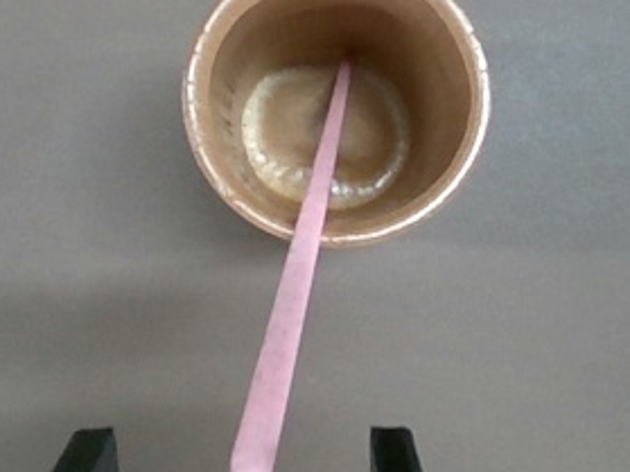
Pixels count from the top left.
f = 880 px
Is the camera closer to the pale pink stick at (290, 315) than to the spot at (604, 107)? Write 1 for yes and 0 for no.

1

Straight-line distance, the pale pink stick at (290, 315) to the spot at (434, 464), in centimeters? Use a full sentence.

The direct distance between the pale pink stick at (290, 315) and the spot at (434, 464) works out to 18.9cm.

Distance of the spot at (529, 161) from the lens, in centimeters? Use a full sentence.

The camera sees the spot at (529, 161) at a depth of 35.4cm.

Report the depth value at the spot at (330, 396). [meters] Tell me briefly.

The camera is separated from the spot at (330, 396) by 0.359m.

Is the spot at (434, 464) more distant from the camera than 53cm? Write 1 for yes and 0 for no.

0

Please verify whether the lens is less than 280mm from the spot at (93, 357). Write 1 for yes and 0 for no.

0

